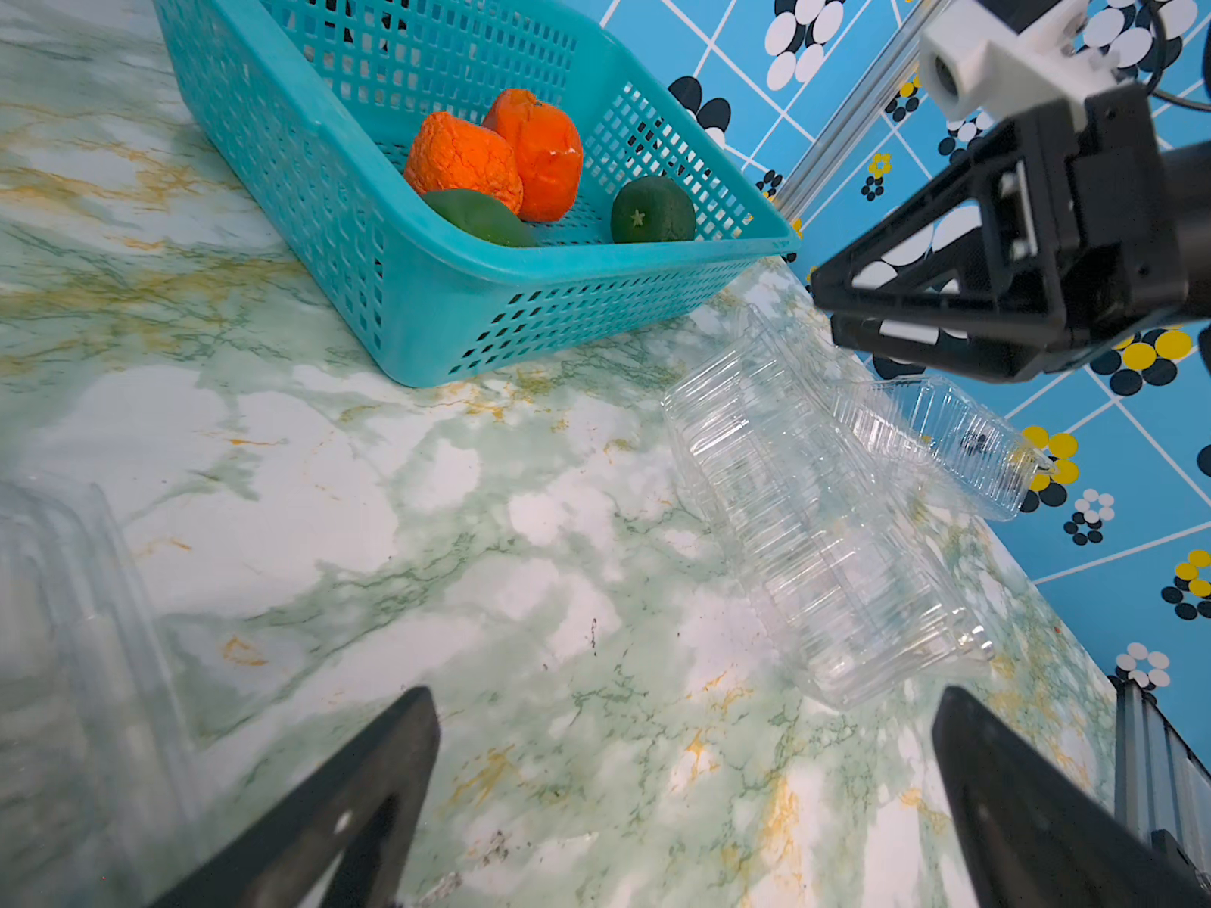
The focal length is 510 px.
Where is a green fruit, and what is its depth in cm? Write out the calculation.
Location: (653, 213)
Edges: (612, 210), (694, 207)
Apparent size = sqrt((694 - 612)^2 + (210 - 207)^2) = 82 px
True size ≈ 6.8 cm
Distance from the camera = focal length * true size / apparent size = 510 * 6.8 / 82 = 42.3 cm
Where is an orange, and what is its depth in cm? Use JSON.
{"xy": [532, 124], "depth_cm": 34.5}
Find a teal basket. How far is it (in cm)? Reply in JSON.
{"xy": [315, 83], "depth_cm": 16.0}
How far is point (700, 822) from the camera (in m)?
0.20
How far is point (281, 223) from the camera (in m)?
0.24
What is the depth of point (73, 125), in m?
0.22
